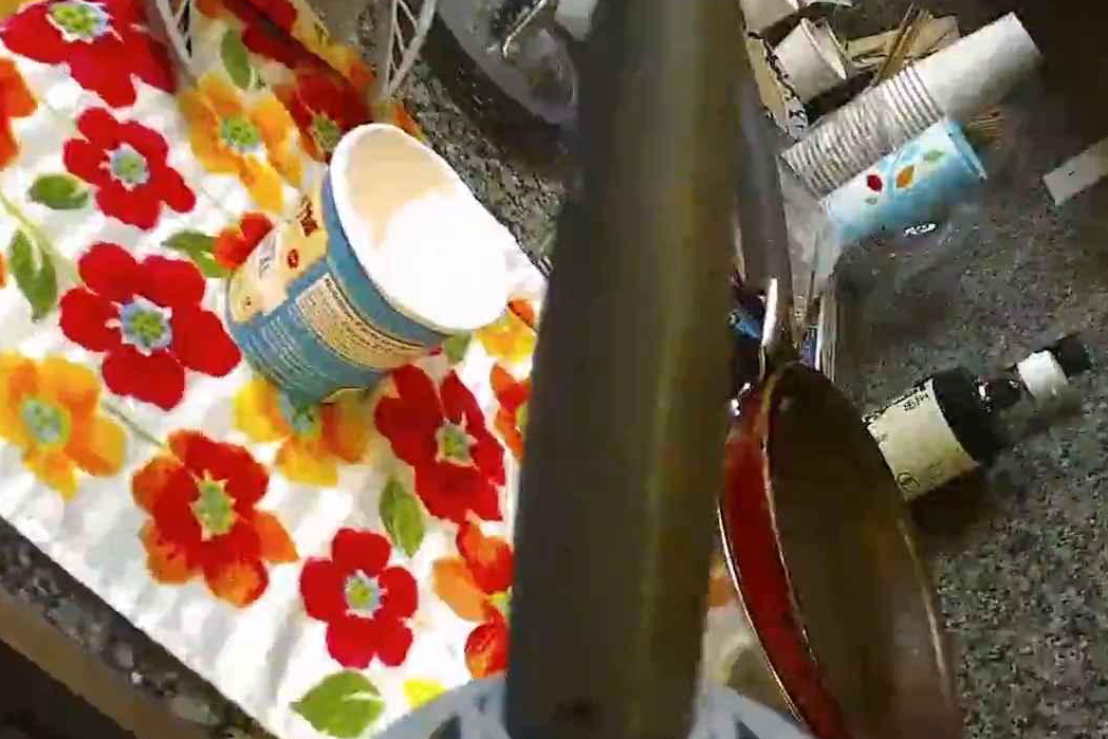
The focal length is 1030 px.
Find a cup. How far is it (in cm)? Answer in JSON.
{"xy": [357, 324], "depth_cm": 37.7}
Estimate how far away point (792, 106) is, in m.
1.010
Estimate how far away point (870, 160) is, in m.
1.014
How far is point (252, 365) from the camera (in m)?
0.403
